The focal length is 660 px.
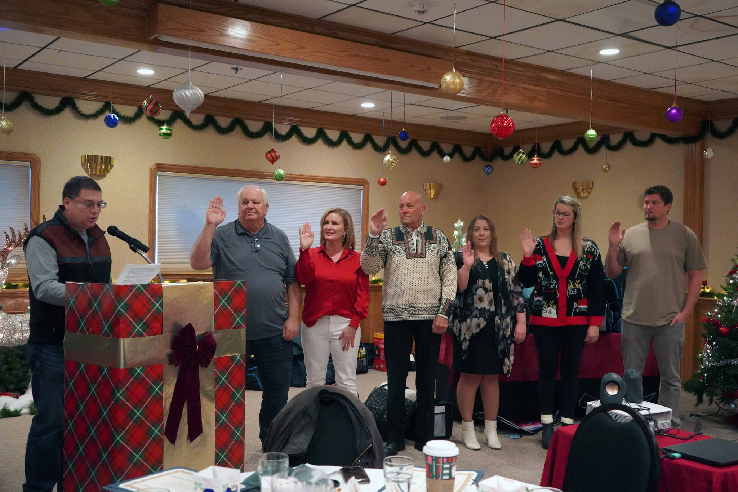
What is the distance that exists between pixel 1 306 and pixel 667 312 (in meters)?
4.52

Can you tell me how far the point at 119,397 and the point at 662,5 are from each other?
8.66 ft

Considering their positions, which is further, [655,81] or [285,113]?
[285,113]

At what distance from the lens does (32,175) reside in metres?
6.23

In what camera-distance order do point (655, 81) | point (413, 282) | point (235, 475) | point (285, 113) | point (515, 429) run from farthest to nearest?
point (285, 113)
point (655, 81)
point (515, 429)
point (413, 282)
point (235, 475)

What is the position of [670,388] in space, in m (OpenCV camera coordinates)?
(2.01, 0.95, 4.43)

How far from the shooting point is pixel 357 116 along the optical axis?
8.10 meters

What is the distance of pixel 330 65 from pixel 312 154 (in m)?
3.29

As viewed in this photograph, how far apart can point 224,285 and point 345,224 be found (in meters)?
1.65

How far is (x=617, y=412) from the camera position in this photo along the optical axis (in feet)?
6.97

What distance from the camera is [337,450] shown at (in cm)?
222

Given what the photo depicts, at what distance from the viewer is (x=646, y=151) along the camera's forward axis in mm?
7543

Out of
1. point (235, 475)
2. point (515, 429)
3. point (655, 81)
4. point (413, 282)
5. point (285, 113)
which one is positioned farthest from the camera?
point (285, 113)

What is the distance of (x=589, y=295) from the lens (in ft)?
13.7

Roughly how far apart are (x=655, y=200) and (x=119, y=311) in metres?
3.53

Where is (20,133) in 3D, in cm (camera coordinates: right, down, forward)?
(-326, -105, 620)

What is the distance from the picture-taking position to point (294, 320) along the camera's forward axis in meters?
3.58

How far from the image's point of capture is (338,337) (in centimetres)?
379

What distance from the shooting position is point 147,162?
6.88 meters

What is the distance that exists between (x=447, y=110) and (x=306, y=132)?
5.50 ft

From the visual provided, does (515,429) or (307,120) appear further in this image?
(307,120)

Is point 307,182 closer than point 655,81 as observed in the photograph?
No

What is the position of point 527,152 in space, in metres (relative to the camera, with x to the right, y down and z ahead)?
(2.14, -1.26, 8.96)
